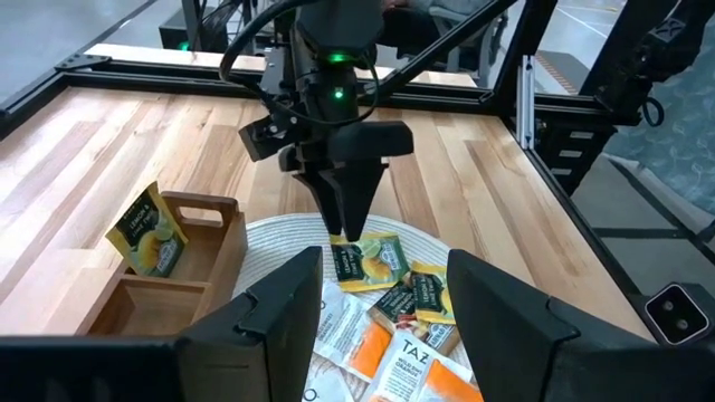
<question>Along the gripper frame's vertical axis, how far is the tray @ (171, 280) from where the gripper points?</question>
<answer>9.4 centimeters down</answer>
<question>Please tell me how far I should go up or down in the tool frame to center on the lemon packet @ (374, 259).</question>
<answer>12.4 centimeters down</answer>
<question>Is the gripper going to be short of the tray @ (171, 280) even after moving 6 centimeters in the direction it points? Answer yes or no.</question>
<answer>yes</answer>
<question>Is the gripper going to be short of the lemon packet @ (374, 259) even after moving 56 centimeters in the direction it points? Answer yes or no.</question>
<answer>no</answer>
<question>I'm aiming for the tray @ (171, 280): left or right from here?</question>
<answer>left</answer>
